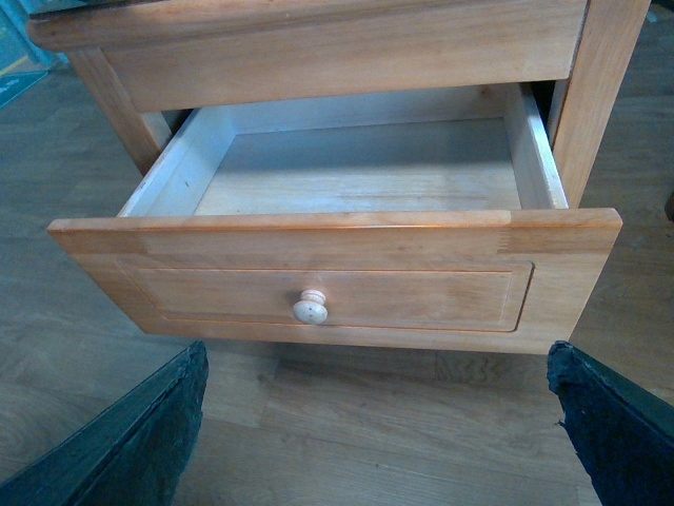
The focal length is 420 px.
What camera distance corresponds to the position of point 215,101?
14.64 inches

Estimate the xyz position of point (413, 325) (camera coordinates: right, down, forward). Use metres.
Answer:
(0.057, 0.050, 0.315)

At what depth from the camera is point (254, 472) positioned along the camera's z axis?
1.838 ft

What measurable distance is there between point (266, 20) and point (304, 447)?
50.8cm

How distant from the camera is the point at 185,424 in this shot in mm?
87

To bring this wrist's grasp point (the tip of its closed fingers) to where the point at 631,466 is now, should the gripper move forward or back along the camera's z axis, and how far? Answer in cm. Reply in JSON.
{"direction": "back", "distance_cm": 2.5}

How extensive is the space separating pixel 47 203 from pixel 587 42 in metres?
1.262

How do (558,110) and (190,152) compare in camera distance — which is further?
(190,152)

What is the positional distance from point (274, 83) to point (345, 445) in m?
0.456

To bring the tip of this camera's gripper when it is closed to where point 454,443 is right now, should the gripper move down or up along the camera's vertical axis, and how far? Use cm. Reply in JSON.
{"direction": "down", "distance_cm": 21.7}

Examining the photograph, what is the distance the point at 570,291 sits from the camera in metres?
0.261

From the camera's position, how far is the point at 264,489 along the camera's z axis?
0.544 metres

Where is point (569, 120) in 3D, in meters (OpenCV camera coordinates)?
(0.187, -0.111, 0.335)

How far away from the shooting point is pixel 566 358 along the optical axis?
0.094m

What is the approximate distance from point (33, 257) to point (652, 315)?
4.021 ft

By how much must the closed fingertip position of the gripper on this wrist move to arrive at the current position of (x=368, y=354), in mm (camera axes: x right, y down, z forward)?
(39, 126, 547)

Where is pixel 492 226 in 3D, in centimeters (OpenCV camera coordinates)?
(8.5, -1.8, 23.0)

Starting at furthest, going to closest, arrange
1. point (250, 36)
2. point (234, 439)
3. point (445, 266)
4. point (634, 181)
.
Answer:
1. point (634, 181)
2. point (234, 439)
3. point (250, 36)
4. point (445, 266)

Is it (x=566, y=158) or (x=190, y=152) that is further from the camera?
(x=190, y=152)

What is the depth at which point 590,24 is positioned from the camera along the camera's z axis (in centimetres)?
28.1

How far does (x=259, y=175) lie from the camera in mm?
484

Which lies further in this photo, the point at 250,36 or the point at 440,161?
the point at 440,161

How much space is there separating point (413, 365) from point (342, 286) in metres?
0.376

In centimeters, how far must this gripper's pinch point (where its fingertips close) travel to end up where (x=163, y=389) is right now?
4.6

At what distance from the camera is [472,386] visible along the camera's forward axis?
586 millimetres

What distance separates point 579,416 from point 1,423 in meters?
0.885

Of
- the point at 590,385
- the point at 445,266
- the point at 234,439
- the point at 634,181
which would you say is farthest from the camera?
the point at 634,181
